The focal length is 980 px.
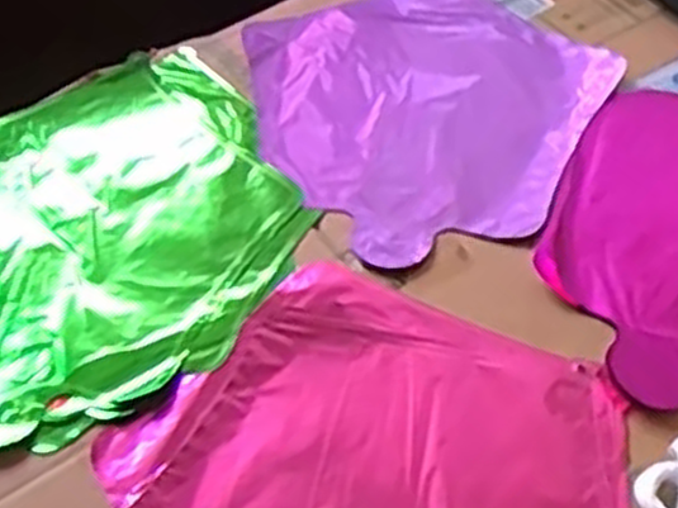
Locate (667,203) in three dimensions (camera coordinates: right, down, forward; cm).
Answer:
(19.1, -2.9, 57.4)

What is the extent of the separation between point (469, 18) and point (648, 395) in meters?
0.319

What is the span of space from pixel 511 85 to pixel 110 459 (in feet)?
1.160

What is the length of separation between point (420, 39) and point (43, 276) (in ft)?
1.008

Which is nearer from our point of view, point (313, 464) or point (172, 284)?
point (313, 464)

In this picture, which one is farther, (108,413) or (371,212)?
(371,212)

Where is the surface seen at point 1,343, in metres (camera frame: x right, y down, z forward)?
(-0.180, 0.048, 0.523)

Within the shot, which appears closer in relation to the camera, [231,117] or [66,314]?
[66,314]

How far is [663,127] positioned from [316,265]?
247 millimetres

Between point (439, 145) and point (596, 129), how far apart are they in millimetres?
98

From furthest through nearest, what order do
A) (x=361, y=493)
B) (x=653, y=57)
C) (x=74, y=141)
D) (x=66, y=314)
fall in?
(x=653, y=57)
(x=74, y=141)
(x=66, y=314)
(x=361, y=493)

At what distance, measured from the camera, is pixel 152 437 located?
0.484 meters

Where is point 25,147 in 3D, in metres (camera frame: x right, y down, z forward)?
(-0.198, -0.067, 0.619)

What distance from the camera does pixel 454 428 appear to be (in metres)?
0.478

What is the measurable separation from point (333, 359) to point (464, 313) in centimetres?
7.7

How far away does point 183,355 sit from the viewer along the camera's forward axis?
51.1cm

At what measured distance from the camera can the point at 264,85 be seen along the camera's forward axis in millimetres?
641

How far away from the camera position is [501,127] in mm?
620

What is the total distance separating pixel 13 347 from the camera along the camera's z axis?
0.519 meters

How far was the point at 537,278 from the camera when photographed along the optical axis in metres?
0.535

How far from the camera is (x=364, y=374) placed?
50.3 cm

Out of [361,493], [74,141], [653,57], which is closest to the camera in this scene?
[361,493]

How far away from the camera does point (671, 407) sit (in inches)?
19.21
